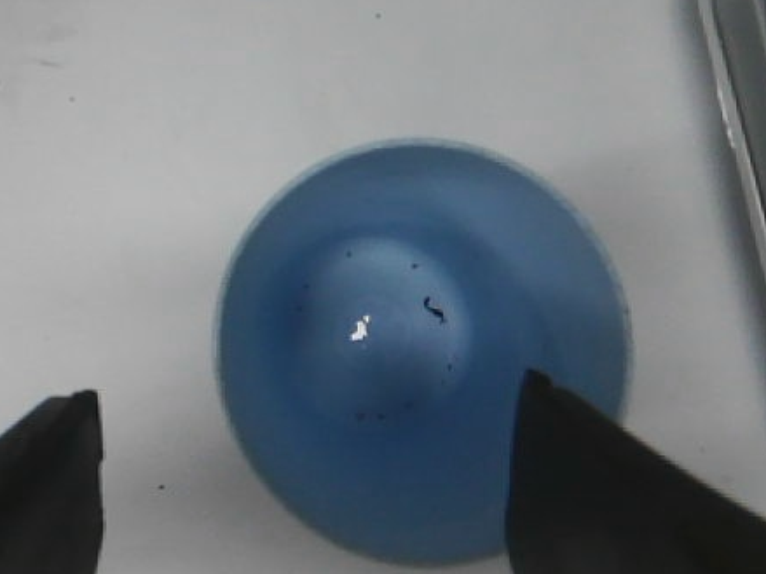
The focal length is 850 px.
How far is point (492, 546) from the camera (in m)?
0.15
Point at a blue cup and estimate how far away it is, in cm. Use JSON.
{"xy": [416, 274], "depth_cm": 23.5}
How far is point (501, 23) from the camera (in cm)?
24.3
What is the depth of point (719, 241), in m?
0.24
